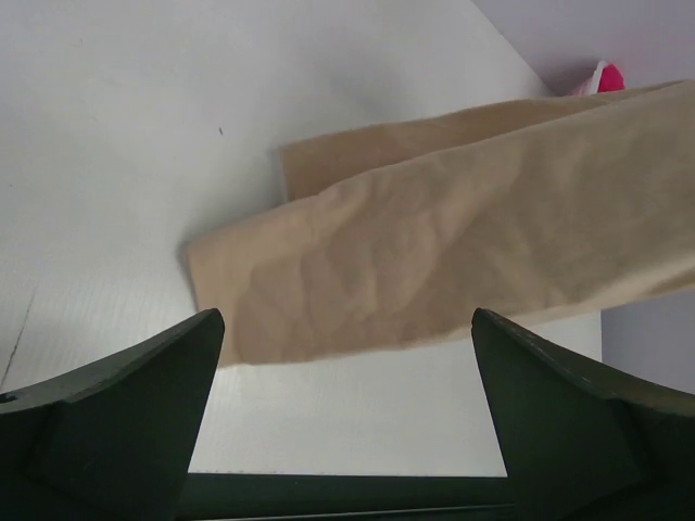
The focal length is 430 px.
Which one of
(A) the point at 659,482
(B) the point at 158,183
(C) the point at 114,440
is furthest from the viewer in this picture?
(B) the point at 158,183

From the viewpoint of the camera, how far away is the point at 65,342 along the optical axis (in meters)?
0.277

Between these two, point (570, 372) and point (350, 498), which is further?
point (350, 498)

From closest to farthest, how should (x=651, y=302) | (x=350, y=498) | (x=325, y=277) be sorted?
(x=325, y=277), (x=350, y=498), (x=651, y=302)

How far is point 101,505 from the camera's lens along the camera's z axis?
80 millimetres

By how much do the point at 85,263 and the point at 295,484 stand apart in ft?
0.797

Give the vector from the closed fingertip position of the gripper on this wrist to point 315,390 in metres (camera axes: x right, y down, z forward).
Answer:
(-0.024, 0.095, 0.239)

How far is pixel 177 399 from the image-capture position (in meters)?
0.113

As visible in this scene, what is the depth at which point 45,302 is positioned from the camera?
0.273m

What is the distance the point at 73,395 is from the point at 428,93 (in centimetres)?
54.3

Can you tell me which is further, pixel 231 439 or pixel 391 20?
pixel 391 20

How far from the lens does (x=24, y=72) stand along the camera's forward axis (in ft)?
0.917

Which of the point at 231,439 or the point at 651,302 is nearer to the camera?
the point at 231,439

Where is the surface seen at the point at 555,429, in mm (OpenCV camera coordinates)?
(45, 34, 89)

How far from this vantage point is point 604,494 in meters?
0.072

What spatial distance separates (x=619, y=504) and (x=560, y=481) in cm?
1.8

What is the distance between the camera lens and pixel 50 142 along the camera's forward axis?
11.22 inches

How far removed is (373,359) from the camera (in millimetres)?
433

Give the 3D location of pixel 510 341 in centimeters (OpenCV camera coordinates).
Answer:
(4.5, 2.0, 11.3)

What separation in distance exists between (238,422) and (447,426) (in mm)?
253

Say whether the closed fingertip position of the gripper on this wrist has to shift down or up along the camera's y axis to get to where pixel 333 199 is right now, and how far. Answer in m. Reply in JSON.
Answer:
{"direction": "up", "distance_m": 0.060}

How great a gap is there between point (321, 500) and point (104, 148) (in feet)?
1.107

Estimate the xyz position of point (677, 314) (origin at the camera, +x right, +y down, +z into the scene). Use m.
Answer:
(0.624, 0.089, 0.782)

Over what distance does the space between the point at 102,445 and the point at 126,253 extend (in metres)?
0.257

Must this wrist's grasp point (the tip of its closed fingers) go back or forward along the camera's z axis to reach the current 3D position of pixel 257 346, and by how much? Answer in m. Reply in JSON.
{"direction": "forward", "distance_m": 0.163}

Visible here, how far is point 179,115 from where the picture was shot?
0.342 meters

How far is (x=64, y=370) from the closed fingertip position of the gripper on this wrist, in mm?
223
